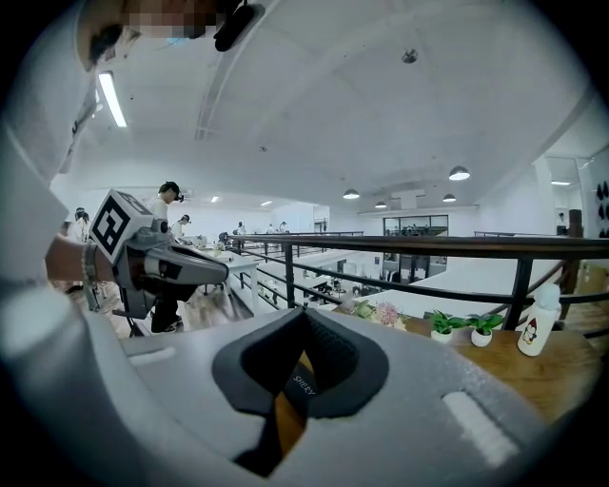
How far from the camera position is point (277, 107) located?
2.04m

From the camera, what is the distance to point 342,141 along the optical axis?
2833 millimetres

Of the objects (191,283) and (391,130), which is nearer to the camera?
(191,283)

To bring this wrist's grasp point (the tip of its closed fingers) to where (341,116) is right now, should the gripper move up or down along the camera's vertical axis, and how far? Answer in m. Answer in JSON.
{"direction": "up", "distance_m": 2.322}

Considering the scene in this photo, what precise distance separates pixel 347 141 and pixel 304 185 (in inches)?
68.25

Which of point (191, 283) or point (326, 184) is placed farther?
point (326, 184)

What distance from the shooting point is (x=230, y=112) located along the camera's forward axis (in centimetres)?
200.7

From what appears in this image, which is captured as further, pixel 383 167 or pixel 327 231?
pixel 327 231

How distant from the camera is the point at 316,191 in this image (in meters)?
4.34

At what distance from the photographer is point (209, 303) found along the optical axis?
1.83 m

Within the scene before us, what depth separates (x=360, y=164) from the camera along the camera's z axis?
139.49 inches

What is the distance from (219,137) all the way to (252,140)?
0.74 meters

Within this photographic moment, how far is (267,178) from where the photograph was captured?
11.701ft

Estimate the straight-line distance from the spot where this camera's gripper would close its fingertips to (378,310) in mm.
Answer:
356

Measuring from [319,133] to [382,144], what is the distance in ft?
4.79

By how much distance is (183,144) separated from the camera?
225.4cm

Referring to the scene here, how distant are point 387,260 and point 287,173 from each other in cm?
516.7

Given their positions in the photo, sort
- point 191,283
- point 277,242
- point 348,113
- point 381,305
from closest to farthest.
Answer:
point 191,283 < point 381,305 < point 277,242 < point 348,113

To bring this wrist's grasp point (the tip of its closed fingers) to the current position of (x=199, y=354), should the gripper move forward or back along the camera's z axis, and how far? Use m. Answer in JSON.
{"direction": "back", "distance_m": 0.063}

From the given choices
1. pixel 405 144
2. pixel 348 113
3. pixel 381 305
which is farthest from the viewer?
pixel 405 144

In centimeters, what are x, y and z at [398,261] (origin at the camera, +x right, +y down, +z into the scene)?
(393.1, 104.2, 533.9)

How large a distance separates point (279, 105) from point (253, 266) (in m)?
2.72

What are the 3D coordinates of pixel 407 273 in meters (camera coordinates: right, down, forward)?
(4.078, 1.471, 4.852)

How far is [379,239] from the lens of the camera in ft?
1.97

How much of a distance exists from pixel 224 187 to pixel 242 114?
1.84 m

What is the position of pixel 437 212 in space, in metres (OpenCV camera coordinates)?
(4.459, -0.797, 3.762)

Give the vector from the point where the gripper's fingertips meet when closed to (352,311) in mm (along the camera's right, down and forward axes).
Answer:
(175, 210, 346)
